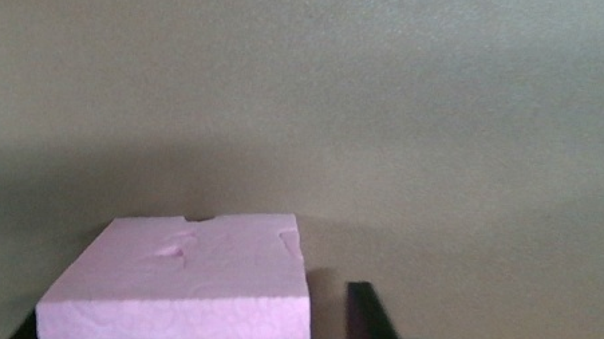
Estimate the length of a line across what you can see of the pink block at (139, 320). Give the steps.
Actual size ≈ 5.9 cm
Opposite edges: (38, 320), (308, 320)
Apparent size = 308 - 38 = 270 px
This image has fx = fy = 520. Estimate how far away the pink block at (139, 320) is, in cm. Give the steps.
Depth = focal length · actual size / apparent size = 520 · 5.9 / 270 = 11.4 cm
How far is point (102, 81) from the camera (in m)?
0.17
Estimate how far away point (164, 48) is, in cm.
16.8
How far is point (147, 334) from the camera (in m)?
0.11
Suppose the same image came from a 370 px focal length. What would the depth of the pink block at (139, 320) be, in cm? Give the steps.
Depth = focal length · actual size / apparent size = 370 · 5.9 / 270 = 8.1 cm
